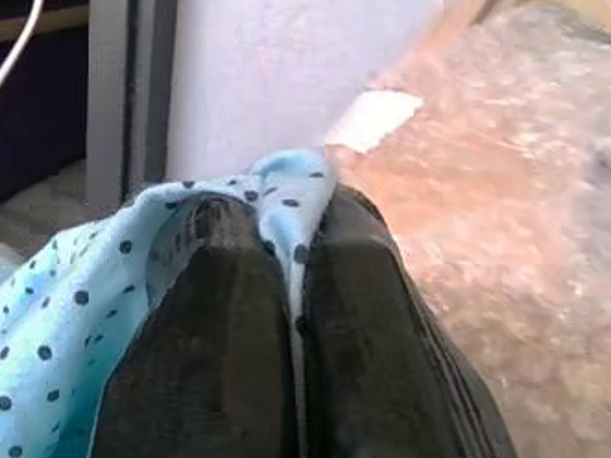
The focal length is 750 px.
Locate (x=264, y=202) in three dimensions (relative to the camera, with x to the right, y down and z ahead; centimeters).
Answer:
(-0.5, -0.3, 8.8)

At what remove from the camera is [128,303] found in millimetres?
90

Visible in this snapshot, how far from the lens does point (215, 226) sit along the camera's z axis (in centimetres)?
8.0

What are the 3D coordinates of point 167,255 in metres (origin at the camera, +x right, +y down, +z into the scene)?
(-0.016, 0.003, 0.085)

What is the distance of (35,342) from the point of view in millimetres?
87

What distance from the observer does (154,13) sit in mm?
730

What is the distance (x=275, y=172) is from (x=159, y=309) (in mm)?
34

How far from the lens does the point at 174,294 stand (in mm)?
69

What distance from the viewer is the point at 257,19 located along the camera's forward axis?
750 mm

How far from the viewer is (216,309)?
0.067 m

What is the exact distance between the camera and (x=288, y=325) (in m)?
0.071

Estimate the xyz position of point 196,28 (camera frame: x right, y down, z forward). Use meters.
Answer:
(-0.116, -0.213, 0.772)

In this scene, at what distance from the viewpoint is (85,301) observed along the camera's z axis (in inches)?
3.45

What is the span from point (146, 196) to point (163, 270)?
0.043ft
